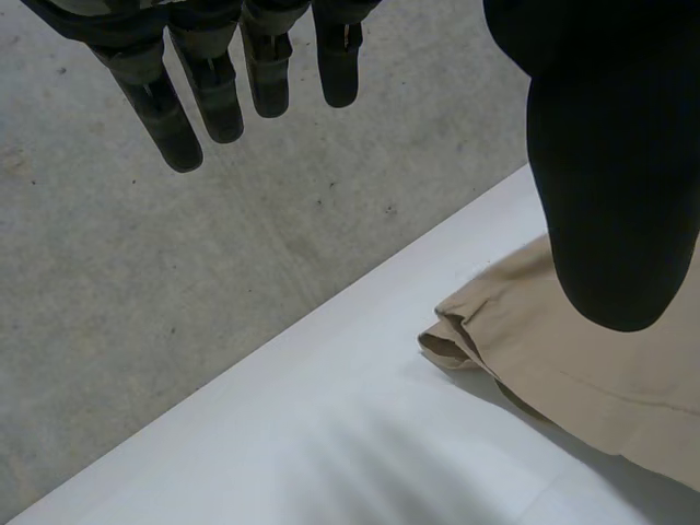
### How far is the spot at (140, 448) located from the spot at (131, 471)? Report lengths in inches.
2.2 inches.

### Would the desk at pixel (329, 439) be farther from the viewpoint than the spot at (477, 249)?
No.

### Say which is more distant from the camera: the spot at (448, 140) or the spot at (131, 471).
The spot at (448, 140).

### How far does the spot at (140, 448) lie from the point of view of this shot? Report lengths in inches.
22.3 inches.

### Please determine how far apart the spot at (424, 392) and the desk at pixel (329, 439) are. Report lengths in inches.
3.4 inches.

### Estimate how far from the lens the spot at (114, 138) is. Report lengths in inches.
24.2 inches.

